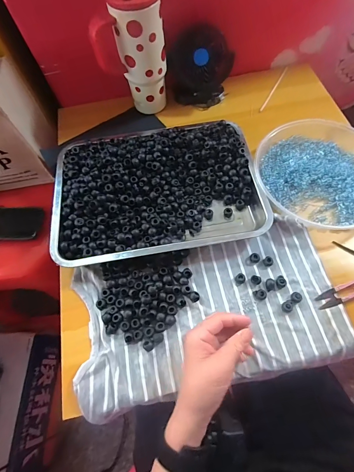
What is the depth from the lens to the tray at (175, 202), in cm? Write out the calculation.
Opposite edges: (49, 245), (272, 209)
Physical size parallel to the image plane ≈ 39.1 cm
Apparent size = √((272 - 49)² + (245 - 209)²) = 226 px
Focal length ≈ 280 px
Depth = focal length × physical size / apparent size = 280 × 39.1 / 226 = 48.4 cm
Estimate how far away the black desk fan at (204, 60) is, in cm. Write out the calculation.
Opposite edges: (202, 22), (203, 108)
Physical size parallel to the image plane ≈ 17.8 cm
Apparent size = √((203 - 202)² + (108 - 22)²) = 86 px
Depth = focal length × physical size / apparent size = 280 × 17.8 / 86 = 58.0 cm
